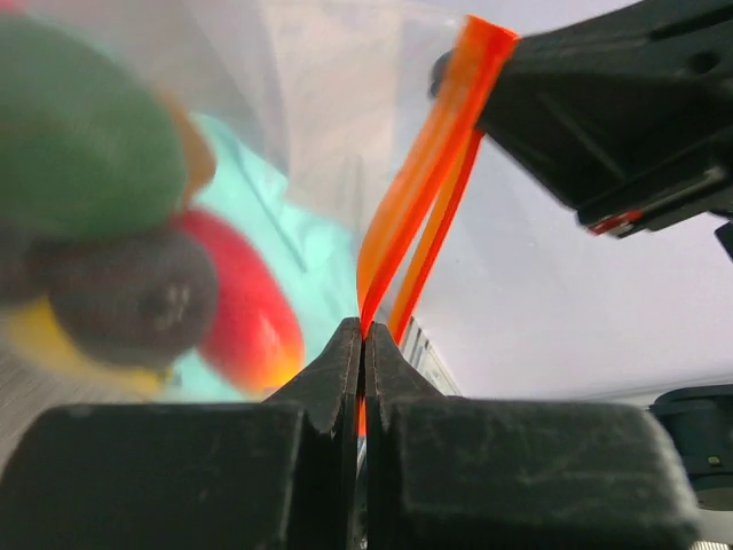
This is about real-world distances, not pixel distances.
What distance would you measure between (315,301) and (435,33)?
0.37 m

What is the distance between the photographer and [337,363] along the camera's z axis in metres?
0.10

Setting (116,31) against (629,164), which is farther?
(116,31)

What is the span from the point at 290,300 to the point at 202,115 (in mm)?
246

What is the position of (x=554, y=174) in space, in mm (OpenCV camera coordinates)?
(74, -40, 175)

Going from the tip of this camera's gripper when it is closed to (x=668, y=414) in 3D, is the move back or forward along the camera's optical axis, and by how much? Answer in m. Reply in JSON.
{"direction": "forward", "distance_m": 0.267}

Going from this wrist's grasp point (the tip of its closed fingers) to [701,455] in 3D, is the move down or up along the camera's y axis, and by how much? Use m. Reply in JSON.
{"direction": "down", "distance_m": 0.137}

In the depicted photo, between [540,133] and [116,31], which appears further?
[116,31]

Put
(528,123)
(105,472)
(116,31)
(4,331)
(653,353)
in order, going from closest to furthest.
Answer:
(105,472), (528,123), (4,331), (116,31), (653,353)

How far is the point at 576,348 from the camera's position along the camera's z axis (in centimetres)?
76.4

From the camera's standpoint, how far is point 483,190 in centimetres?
65.5

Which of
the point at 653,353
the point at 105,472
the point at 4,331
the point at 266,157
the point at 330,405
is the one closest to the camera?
the point at 105,472

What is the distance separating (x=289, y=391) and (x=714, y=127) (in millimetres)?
155

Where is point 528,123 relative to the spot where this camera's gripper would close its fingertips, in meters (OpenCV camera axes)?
(0.060, -0.072, 0.010)

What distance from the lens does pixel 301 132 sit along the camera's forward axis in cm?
67.6

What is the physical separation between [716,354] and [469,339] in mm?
378

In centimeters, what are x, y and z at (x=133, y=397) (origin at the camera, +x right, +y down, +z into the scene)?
(-19.1, 9.8, 36.4)

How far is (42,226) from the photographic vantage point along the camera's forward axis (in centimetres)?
27.5

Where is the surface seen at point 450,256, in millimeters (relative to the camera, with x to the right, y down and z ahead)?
(137, -34, 737)

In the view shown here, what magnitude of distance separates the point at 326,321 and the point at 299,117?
0.31m

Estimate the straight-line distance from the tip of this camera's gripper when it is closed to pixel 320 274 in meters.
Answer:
0.48

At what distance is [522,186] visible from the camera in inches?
24.98

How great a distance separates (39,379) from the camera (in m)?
0.32

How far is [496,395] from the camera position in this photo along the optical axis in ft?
2.92

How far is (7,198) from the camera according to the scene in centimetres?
27.0

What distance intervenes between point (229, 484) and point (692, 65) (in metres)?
0.17

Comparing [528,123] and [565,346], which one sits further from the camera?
[565,346]
